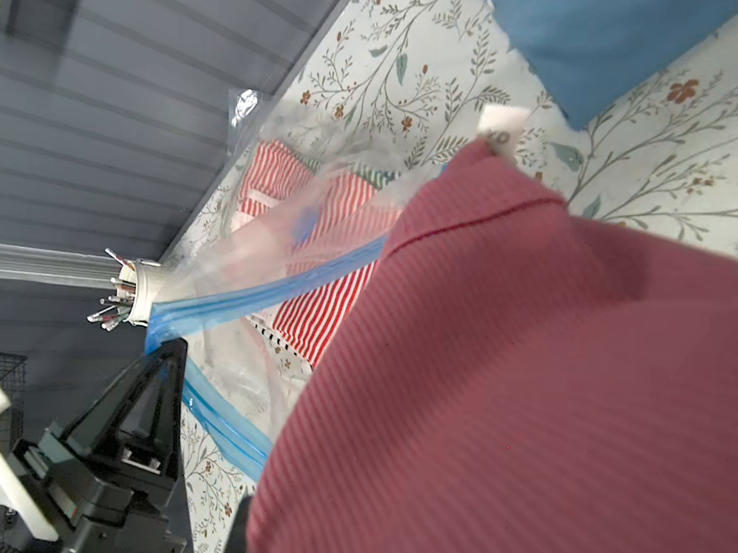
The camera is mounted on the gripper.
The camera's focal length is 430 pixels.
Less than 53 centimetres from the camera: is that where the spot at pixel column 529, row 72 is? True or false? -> true
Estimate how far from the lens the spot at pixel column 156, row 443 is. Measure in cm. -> 22.0 centimetres
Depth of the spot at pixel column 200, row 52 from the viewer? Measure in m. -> 0.536 metres
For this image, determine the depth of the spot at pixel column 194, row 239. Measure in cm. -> 73.4 centimetres
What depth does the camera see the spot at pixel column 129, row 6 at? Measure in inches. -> 17.9 inches
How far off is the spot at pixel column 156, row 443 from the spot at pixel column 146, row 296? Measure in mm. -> 476 millimetres
